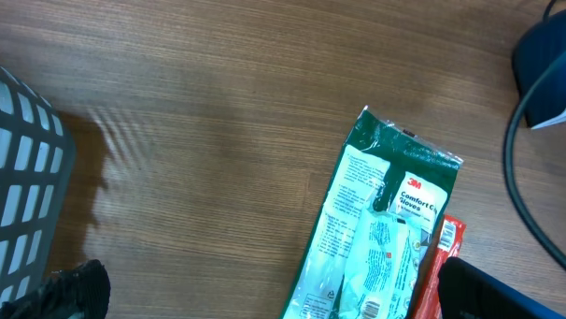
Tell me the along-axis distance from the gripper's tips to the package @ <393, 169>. It's 9 inches.
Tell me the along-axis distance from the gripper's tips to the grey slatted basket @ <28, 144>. It's 5 inches.
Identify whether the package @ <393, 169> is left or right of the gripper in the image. Right, I think.
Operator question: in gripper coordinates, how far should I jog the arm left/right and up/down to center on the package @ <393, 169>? It's 5 inches to the right and 3 inches down in the gripper's frame.
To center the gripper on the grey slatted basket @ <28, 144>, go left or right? Going by the photo, left.
